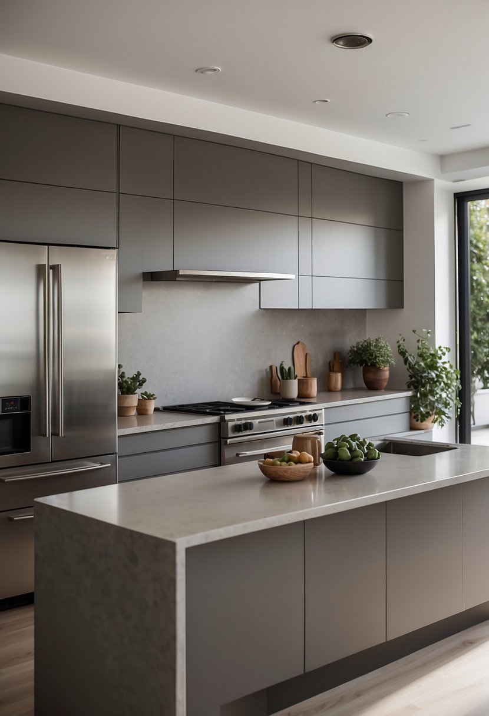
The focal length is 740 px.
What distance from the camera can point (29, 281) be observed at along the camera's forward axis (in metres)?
3.71

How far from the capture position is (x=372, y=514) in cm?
292

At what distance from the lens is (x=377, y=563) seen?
292 cm

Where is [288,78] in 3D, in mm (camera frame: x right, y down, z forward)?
(249, -1566, 4145)

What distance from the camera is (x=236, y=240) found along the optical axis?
5.01 meters

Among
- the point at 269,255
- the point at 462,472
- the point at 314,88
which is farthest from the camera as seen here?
the point at 269,255

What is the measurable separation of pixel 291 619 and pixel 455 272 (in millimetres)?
4558

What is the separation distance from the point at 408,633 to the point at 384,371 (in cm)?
316

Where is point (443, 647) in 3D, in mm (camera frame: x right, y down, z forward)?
(884, 1289, 3295)

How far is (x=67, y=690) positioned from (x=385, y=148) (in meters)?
4.66

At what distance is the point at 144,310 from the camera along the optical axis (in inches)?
196

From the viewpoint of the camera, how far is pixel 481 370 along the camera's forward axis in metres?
6.55

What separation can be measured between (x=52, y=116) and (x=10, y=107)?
239 mm

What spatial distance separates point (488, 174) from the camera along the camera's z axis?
6094 mm

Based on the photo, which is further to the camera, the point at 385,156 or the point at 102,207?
the point at 385,156

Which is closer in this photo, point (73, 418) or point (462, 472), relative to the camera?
point (462, 472)

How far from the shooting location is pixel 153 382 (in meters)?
5.05

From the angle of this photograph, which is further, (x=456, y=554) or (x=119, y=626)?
(x=456, y=554)

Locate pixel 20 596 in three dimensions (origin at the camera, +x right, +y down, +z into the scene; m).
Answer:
(-1.16, 1.24, 3.85)

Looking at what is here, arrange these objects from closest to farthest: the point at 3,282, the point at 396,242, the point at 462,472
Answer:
the point at 462,472
the point at 3,282
the point at 396,242

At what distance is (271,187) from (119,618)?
3631 millimetres

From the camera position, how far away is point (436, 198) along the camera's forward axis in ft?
20.6

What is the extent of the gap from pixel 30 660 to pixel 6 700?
1.20 ft
